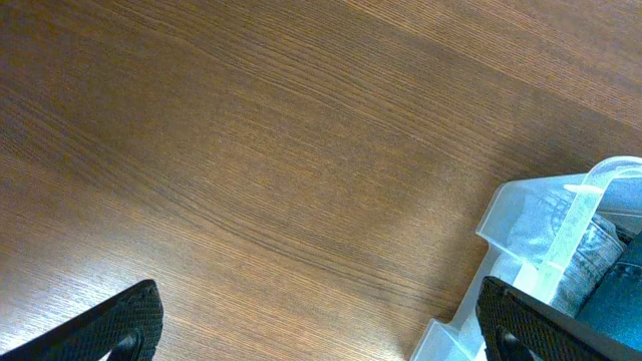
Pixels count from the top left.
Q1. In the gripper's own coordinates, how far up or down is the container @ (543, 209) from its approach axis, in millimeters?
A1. 72 down

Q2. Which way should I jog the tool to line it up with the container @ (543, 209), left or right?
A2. right

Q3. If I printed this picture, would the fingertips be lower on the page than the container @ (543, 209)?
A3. yes

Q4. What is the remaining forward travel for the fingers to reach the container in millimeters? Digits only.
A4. 170

